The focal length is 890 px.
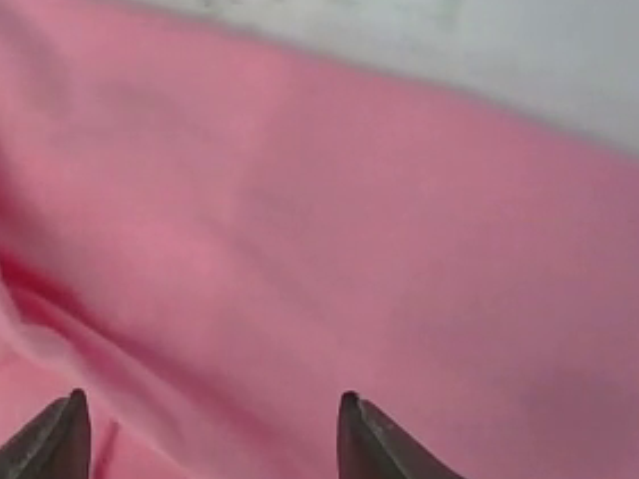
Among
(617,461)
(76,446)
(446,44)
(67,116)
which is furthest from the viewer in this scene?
(67,116)

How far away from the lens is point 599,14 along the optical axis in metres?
0.218

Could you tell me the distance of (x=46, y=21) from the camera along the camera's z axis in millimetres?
265

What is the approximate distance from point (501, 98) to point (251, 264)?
0.247 ft

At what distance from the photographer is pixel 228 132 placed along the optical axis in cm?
24.3

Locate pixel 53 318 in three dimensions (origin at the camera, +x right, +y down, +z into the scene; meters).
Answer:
(-0.075, 0.022, 0.245)

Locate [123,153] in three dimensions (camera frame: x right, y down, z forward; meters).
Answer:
(-0.056, -0.025, 0.252)

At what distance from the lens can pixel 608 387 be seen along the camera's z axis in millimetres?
208

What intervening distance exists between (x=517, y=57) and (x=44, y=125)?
0.135 metres

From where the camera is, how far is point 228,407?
0.771 feet

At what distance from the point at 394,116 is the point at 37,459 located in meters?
0.144

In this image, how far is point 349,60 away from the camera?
0.235 m

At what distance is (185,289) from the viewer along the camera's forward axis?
0.242 metres

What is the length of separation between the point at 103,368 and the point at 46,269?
35mm

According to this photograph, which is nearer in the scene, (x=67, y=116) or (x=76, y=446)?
(x=76, y=446)

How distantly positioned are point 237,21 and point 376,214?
6.7 centimetres

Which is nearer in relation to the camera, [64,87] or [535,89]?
[535,89]

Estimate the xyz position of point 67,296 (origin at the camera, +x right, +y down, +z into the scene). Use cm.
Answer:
(-7.3, 1.6, 24.9)

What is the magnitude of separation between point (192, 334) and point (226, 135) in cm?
5.5

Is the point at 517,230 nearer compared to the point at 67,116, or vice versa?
the point at 517,230

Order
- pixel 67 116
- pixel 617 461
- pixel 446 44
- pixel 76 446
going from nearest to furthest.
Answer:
pixel 76 446
pixel 617 461
pixel 446 44
pixel 67 116

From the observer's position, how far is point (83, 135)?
0.257 metres

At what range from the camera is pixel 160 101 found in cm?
25.0
